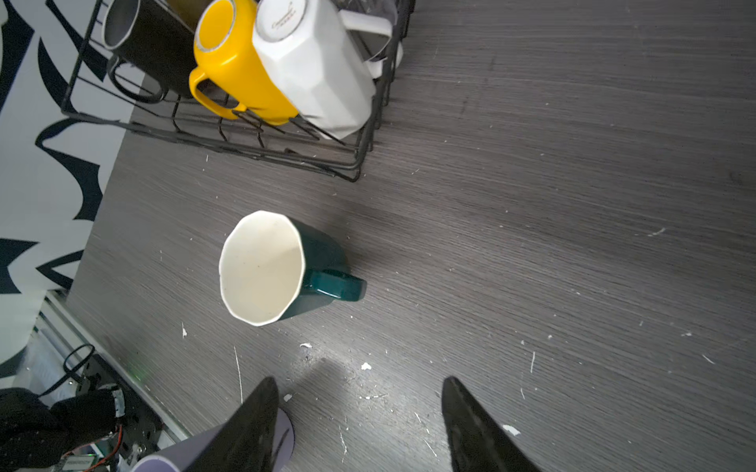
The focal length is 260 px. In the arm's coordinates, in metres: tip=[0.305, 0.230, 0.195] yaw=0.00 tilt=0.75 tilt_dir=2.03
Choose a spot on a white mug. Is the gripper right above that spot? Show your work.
White mug: at (313, 64)
Going straight down, the gripper lands at: (436, 329)
Error right in the image ≈ -0.064 m
Error up in the image ≈ 0.190 m
Image right, in the arm's axes = (cos(yaw), sin(yaw)) = (cos(0.00), sin(0.00)) = (1.000, 0.000)
Image up, in the arm's axes = (-sin(yaw), cos(yaw)) = (0.000, 1.000)
Move = error right · image right + error up · image up = -0.064 · (1.000, 0.000) + 0.190 · (0.000, 1.000) = (-0.064, 0.190) m
New position = tip + move = (0.305, 0.230) + (-0.064, 0.190) = (0.241, 0.420) m
Length of the move = √((-0.064)² + 0.190²) = 0.200 m
Lined up (within 0.02 m)? 0.200 ≥ 0.02, so no
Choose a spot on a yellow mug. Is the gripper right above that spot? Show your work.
Yellow mug: at (229, 64)
Going straight down, the gripper lands at: (436, 329)
Error right in the image ≈ -0.152 m
Error up in the image ≈ 0.219 m
Image right, in the arm's axes = (cos(yaw), sin(yaw)) = (cos(0.00), sin(0.00)) = (1.000, 0.000)
Image up, in the arm's axes = (-sin(yaw), cos(yaw)) = (0.000, 1.000)
Move = error right · image right + error up · image up = -0.152 · (1.000, 0.000) + 0.219 · (0.000, 1.000) = (-0.152, 0.219) m
New position = tip + move = (0.305, 0.230) + (-0.152, 0.219) = (0.153, 0.449) m
Length of the move = √((-0.152)² + 0.219²) = 0.267 m
Lined up (within 0.02 m)? 0.267 ≥ 0.02, so no
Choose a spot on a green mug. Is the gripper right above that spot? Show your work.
Green mug: at (279, 262)
Going straight down, the gripper lands at: (436, 329)
Error right in the image ≈ -0.144 m
Error up in the image ≈ 0.060 m
Image right, in the arm's axes = (cos(yaw), sin(yaw)) = (cos(0.00), sin(0.00)) = (1.000, 0.000)
Image up, in the arm's axes = (-sin(yaw), cos(yaw)) = (0.000, 1.000)
Move = error right · image right + error up · image up = -0.144 · (1.000, 0.000) + 0.060 · (0.000, 1.000) = (-0.144, 0.060) m
New position = tip + move = (0.305, 0.230) + (-0.144, 0.060) = (0.161, 0.290) m
Length of the move = √((-0.144)² + 0.060²) = 0.156 m
Lined up (within 0.02 m)? 0.156 ≥ 0.02, so no
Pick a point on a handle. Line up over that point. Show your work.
Handle: at (198, 76)
Going straight down, the gripper lands at: (436, 329)
Error right in the image ≈ -0.207 m
Error up in the image ≈ 0.233 m
Image right, in the arm's axes = (cos(yaw), sin(yaw)) = (cos(0.00), sin(0.00)) = (1.000, 0.000)
Image up, in the arm's axes = (-sin(yaw), cos(yaw)) = (0.000, 1.000)
Move = error right · image right + error up · image up = -0.207 · (1.000, 0.000) + 0.233 · (0.000, 1.000) = (-0.207, 0.233) m
New position = tip + move = (0.305, 0.230) + (-0.207, 0.233) = (0.098, 0.463) m
Length of the move = √((-0.207)² + 0.233²) = 0.312 m
Already lined up (within 0.02 m)? 0.312 ≥ 0.02, so no
